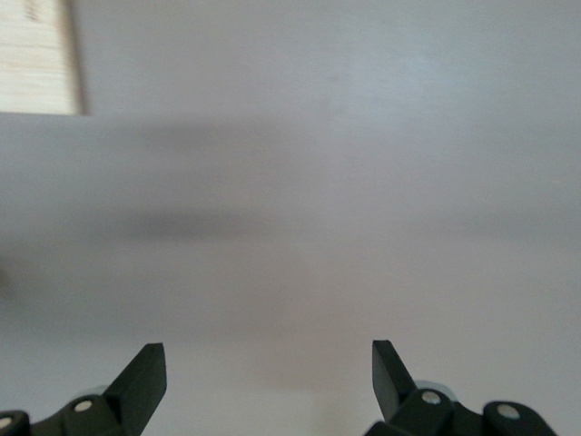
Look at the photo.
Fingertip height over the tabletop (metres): 0.261
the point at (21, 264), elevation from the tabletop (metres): 0.000
